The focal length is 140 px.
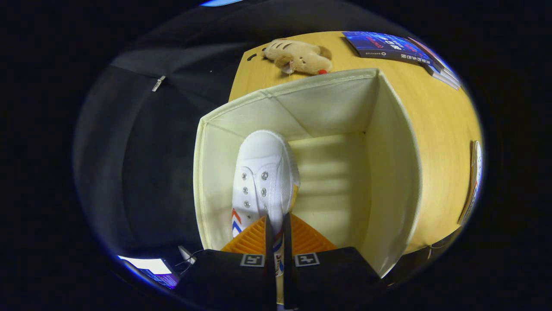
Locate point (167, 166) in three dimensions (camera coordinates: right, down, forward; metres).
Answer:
(-0.536, 0.030, 0.523)

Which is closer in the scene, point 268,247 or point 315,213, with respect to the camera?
point 268,247

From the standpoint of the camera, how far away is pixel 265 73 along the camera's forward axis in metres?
0.355

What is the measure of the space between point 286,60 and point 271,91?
0.722 feet

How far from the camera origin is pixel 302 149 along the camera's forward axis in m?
0.258

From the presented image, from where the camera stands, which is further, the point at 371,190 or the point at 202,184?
the point at 371,190

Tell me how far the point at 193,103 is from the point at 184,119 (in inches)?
4.64

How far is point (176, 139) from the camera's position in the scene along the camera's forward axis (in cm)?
55.5

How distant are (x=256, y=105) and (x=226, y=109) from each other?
0.034 meters

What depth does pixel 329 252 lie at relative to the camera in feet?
0.218

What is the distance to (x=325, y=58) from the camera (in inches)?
9.03

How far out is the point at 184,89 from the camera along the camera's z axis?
0.549m

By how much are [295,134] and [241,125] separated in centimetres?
9.0

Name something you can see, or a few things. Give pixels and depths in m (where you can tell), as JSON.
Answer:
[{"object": "wooden table", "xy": [440, 129]}, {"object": "cream fabric storage box", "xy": [394, 172]}, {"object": "white canvas shoe", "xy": [263, 177]}, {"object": "tan plush toy", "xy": [299, 56], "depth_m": 0.233}, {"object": "lit screen", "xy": [151, 268]}]

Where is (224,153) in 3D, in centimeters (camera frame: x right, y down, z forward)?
(-7.3, -1.1, 17.7)

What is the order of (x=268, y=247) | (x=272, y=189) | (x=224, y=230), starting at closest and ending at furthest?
(x=268, y=247) → (x=272, y=189) → (x=224, y=230)

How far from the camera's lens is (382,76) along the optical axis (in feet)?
0.213

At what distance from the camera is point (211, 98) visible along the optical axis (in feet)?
2.187
